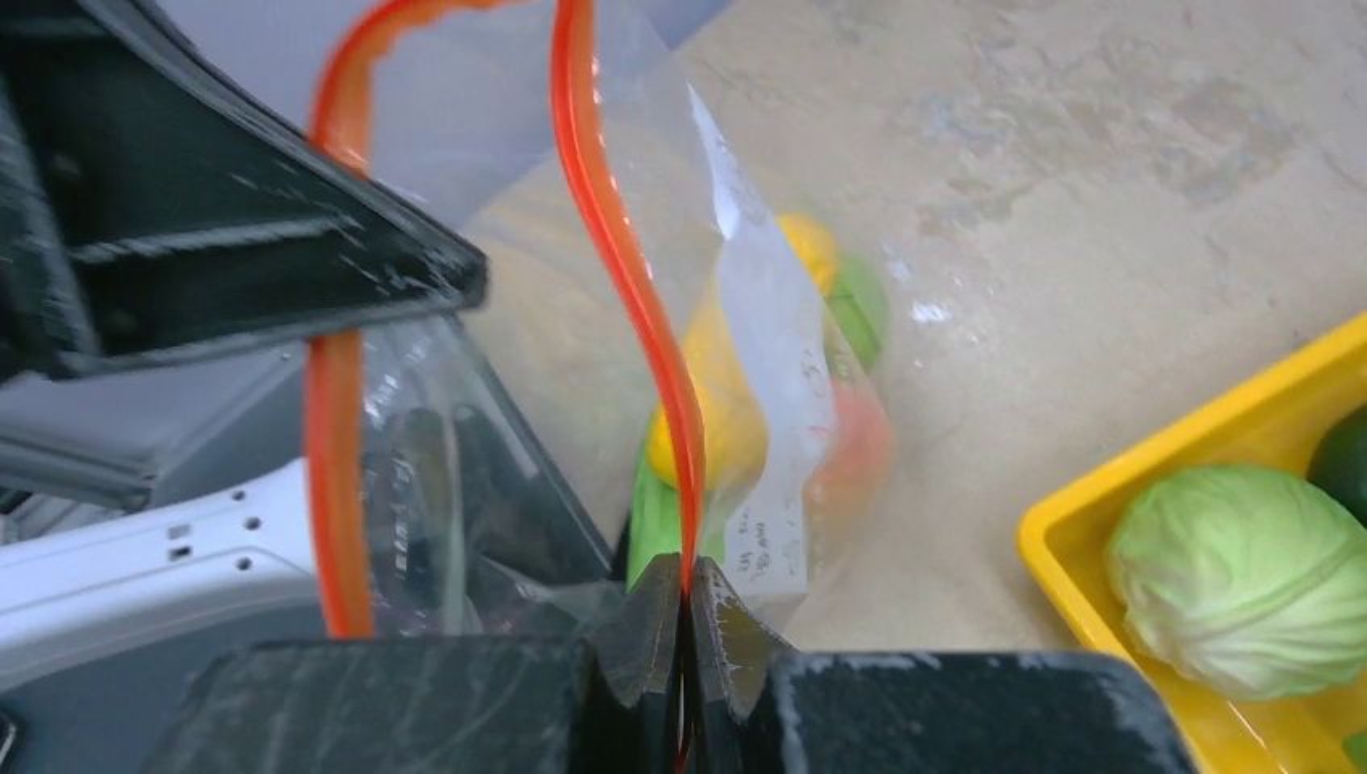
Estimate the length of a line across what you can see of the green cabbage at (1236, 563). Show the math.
Actual span ≈ 9.5 cm
Edge pixels: (1236, 465), (1236, 699)
Span in the image = 699 - 465 = 234 px
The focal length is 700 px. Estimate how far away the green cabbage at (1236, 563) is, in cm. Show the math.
Distance = focal length * actual span / span in the image = 700 * 9.5 / 234 = 28.4 cm
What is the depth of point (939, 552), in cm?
38.8
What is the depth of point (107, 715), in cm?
50.5
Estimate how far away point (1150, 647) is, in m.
0.301
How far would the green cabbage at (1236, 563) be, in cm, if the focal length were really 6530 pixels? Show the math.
Distance = focal length * actual span / span in the image = 6530 * 9.5 / 234 = 265.1 cm
